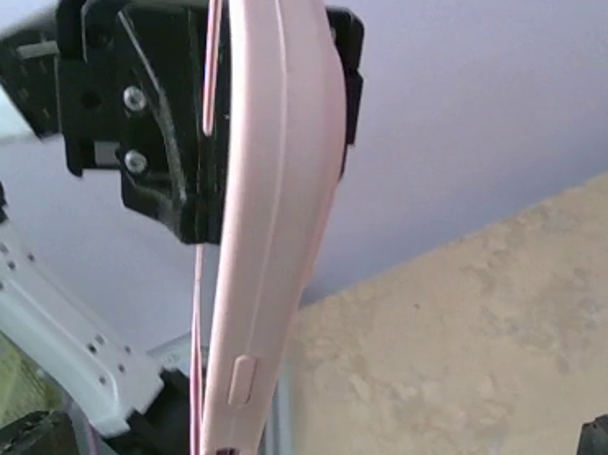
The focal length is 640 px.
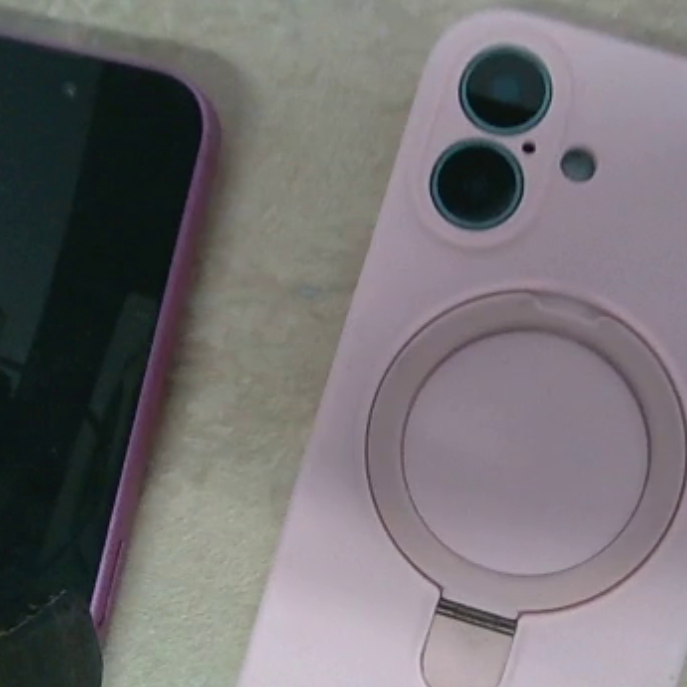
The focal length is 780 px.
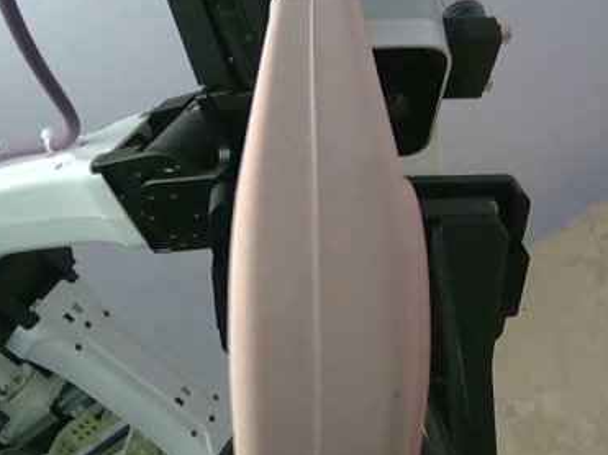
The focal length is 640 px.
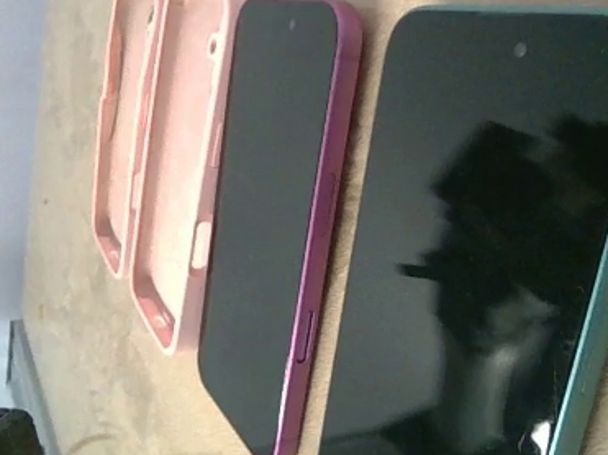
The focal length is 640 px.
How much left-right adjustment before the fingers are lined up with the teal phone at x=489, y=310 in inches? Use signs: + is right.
1.2
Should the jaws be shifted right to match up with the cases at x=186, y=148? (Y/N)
N
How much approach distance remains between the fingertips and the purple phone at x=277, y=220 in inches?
4.2
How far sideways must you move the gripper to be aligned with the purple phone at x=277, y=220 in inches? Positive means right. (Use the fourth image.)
-0.6
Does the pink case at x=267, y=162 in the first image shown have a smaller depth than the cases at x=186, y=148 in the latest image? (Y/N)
Y
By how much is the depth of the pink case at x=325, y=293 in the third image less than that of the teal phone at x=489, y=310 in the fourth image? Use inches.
2.8
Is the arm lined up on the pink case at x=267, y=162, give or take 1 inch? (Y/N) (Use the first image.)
N
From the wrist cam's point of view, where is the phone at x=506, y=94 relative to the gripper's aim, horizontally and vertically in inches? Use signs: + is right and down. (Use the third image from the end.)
(0.4, -2.2)
